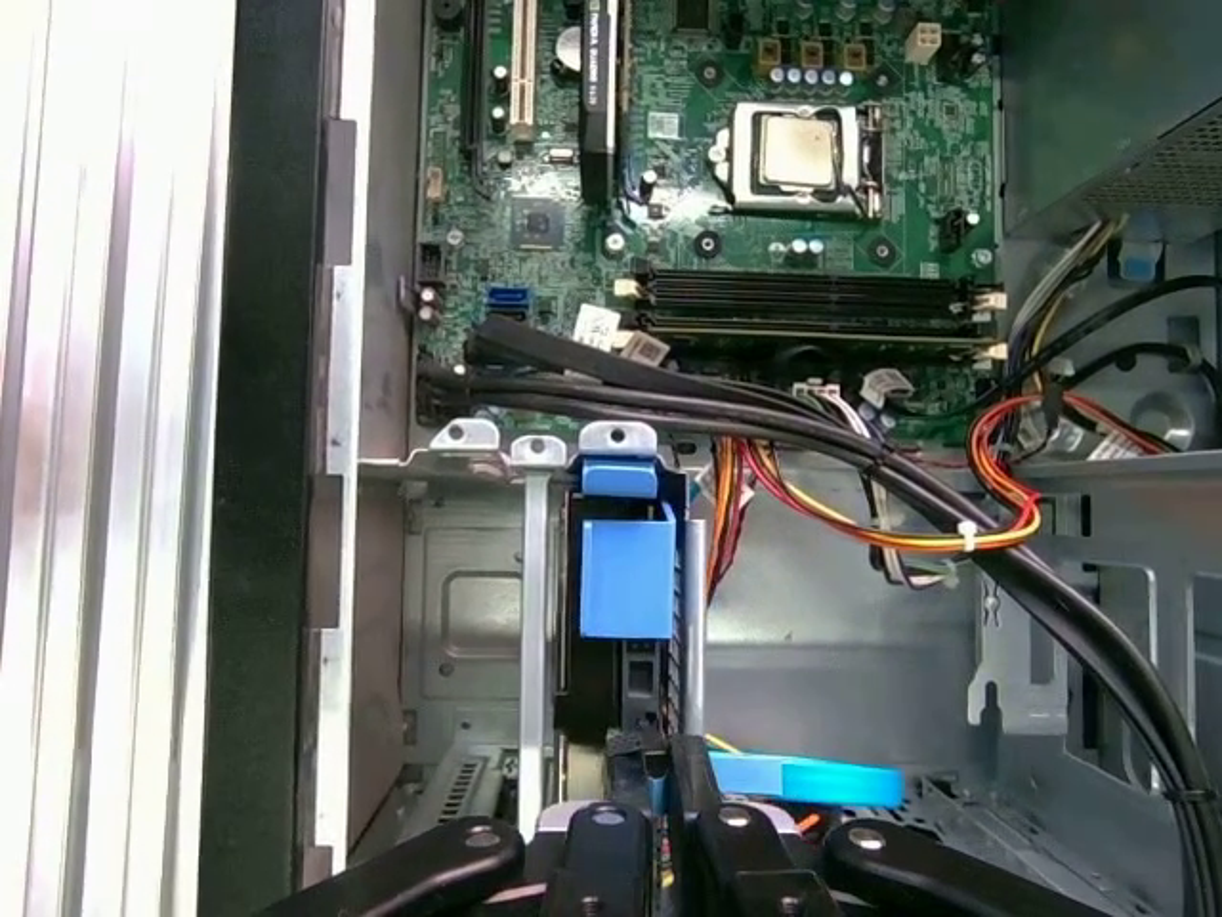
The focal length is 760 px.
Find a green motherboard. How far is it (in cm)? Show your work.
Pixel: (506, 220)
Edge pixels: (424, 182), (995, 182)
Size in the image = 995 - 424 = 571 px
Actual size ≈ 24.3 cm
Depth = focal length · actual size / size in the image = 760 · 24.3 / 571 = 32.3 cm
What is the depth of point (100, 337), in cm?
32.2
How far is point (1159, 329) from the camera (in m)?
0.332
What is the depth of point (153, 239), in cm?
32.5
